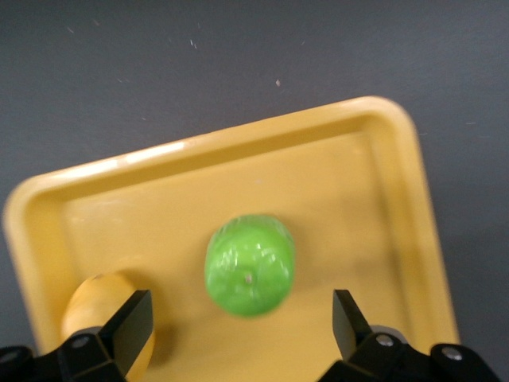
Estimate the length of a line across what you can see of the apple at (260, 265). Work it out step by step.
True span ≈ 5.9 cm
Endpoints: (204, 265), (294, 265)
Apparent span = 294 - 204 = 90 px
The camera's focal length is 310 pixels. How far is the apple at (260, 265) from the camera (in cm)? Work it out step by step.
Distance from the camera = focal length × true span / apparent span = 310 × 5.9 / 90 = 20.3 cm
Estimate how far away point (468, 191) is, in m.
0.265
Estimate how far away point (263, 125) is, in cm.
23.4
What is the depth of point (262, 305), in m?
0.195
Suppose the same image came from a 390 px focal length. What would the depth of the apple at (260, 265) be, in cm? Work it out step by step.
Distance from the camera = focal length × true span / apparent span = 390 × 5.9 / 90 = 25.6 cm
